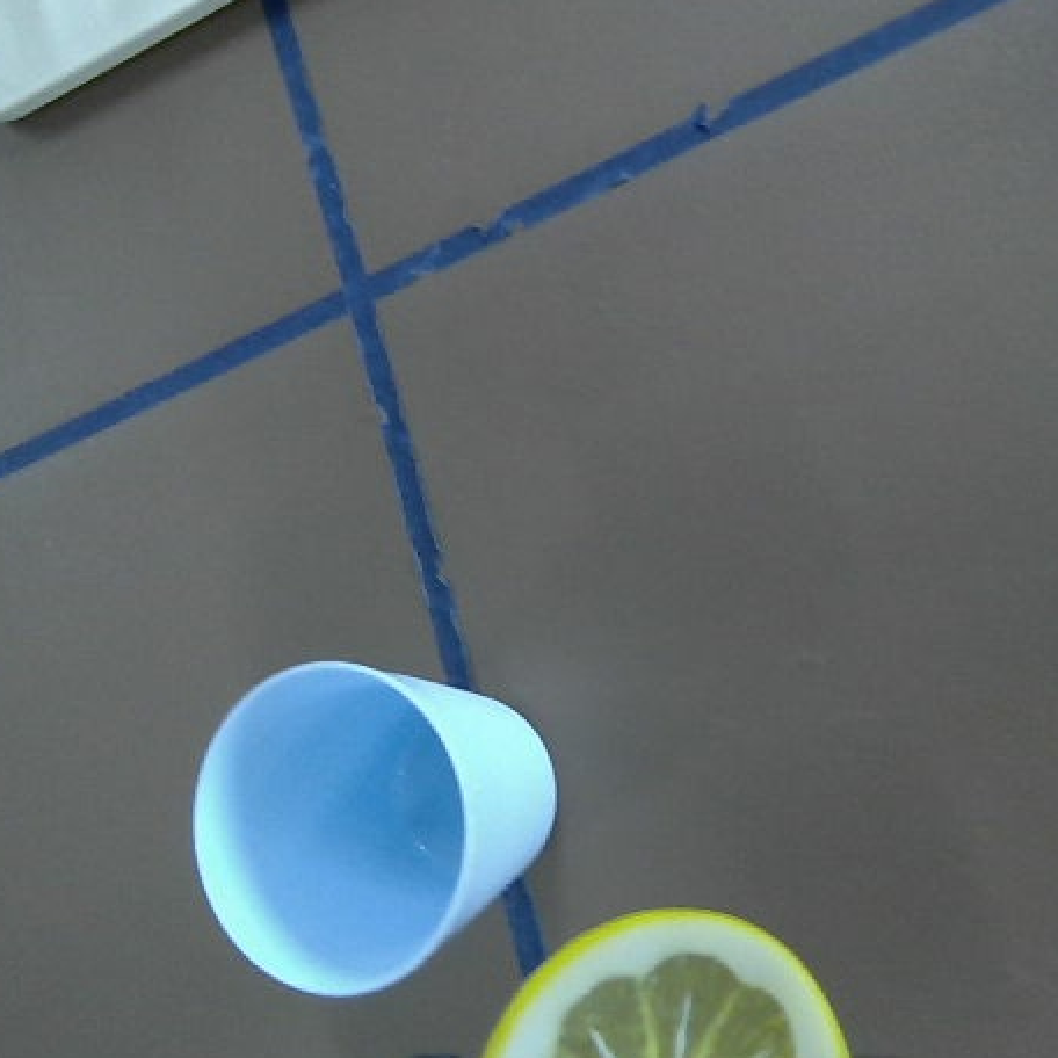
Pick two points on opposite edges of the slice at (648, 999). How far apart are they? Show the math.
Physical size ≈ 4.3 cm
Edge pixels: (513, 999), (824, 999)
Apparent size = 824 − 513 = 311 px
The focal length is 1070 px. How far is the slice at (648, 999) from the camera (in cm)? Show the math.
Depth = focal length × physical size / apparent size = 1070 × 4.3 / 311 = 14.8 cm
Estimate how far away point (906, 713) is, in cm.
29.4
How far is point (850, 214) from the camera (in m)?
0.316
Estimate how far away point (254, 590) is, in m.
0.372
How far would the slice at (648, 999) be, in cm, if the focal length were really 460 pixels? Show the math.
Depth = focal length × physical size / apparent size = 460 × 4.3 / 311 = 6.4 cm
